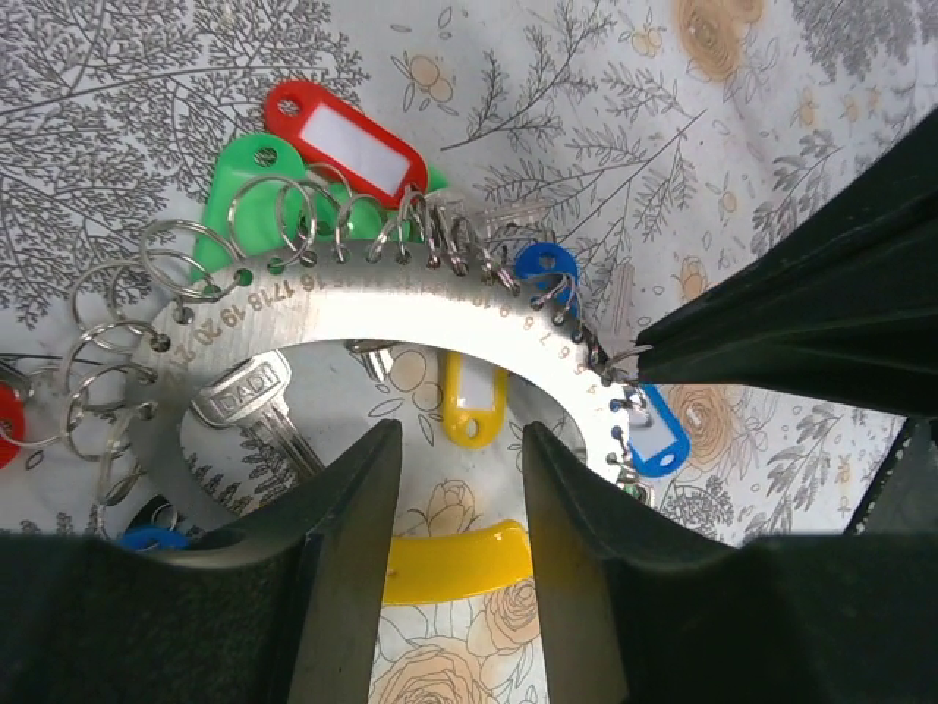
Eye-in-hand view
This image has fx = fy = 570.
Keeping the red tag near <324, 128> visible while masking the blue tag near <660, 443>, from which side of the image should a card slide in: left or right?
Right.
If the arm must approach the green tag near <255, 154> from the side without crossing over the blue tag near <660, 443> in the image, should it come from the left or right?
Left.
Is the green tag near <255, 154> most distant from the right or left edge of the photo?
Right.
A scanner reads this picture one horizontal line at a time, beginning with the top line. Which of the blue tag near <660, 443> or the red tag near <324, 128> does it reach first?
The red tag.
